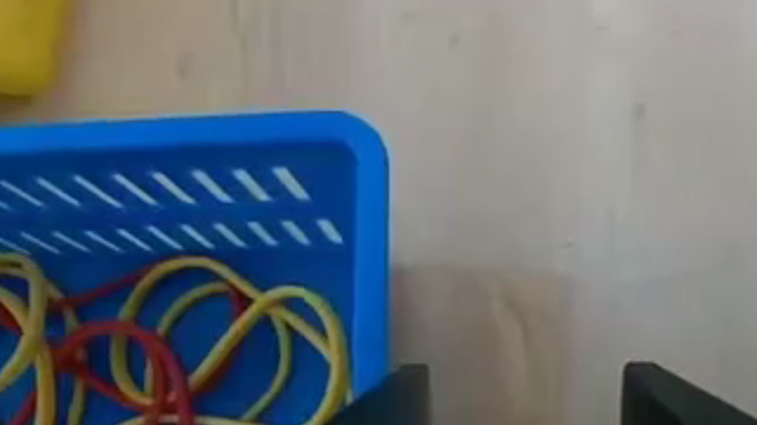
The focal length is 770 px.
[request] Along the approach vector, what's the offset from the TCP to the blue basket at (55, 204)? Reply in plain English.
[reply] Approximately 4.4 cm.
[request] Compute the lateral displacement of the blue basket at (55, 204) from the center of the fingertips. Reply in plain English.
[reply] Maybe 8.8 cm to the left.
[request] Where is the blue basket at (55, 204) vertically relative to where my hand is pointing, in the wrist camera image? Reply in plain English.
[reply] Looks like 1.5 cm up.
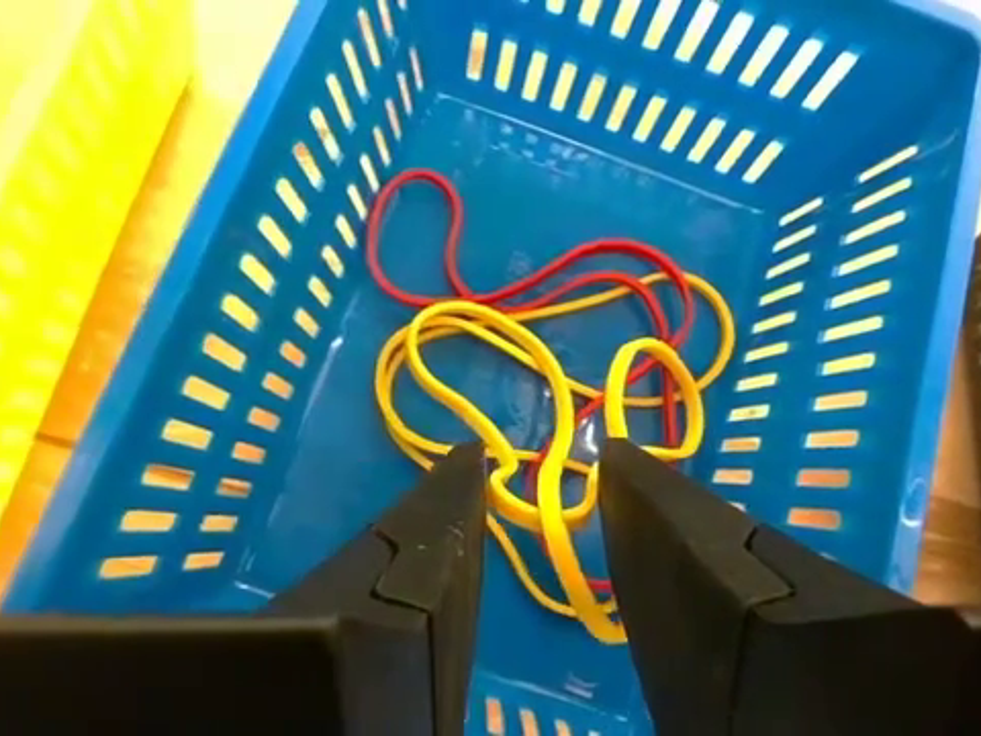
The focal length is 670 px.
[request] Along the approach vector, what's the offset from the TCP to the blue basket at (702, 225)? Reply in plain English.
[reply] Approximately 6.8 cm.
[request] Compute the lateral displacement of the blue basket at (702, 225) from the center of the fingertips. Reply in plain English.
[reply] Maybe 4.0 cm to the right.
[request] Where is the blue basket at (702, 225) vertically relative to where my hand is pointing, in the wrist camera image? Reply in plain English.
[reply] Looks like 3.1 cm up.
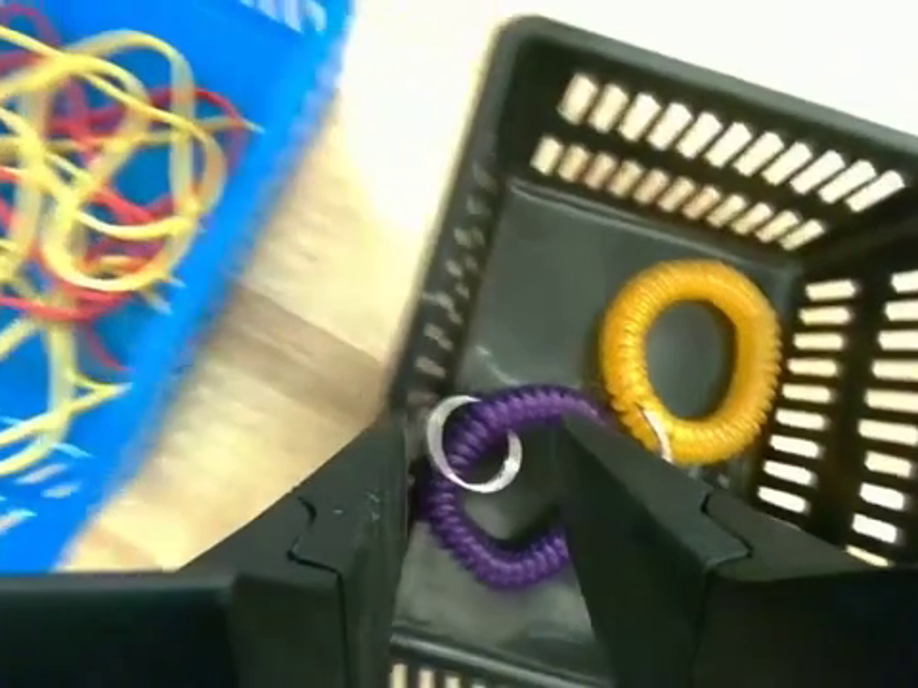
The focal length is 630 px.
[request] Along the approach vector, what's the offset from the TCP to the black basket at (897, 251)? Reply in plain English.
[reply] Approximately 4.5 cm.
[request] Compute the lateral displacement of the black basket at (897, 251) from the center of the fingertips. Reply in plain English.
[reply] Maybe 9.6 cm to the right.
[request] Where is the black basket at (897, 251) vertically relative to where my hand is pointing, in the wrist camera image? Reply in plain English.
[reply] Looks like 2.6 cm up.
